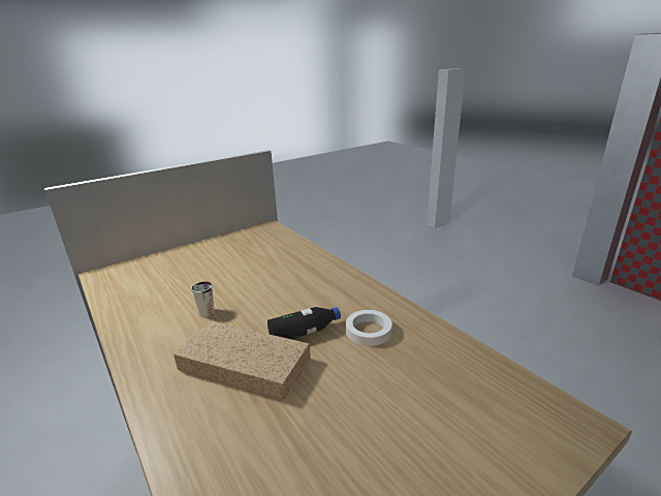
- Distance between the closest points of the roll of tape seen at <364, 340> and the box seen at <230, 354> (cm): 11cm
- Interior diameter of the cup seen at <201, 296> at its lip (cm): 5cm
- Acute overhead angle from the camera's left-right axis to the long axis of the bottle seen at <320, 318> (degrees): 24°
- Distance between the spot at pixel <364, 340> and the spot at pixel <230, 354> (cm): 29cm
